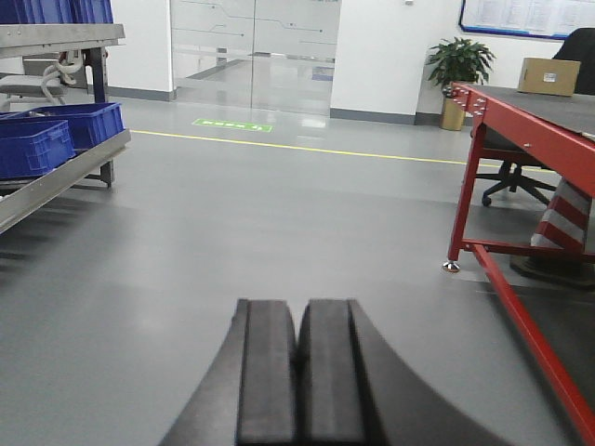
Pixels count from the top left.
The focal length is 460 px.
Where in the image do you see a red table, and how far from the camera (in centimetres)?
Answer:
(521,124), 157 cm
